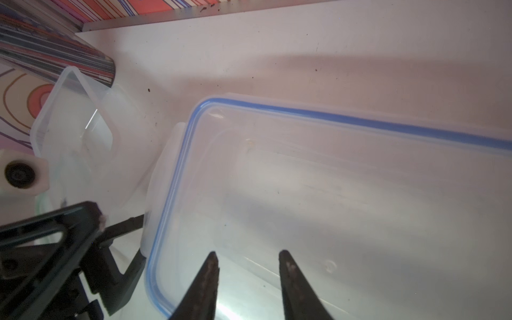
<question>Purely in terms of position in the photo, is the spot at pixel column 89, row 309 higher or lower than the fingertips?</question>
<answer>Lower.</answer>
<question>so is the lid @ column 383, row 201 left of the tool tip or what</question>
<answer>No.</answer>
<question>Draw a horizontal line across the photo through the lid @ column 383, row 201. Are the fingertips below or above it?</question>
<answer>Below.</answer>
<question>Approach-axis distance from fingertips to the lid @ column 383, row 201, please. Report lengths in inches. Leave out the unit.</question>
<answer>2.5</answer>
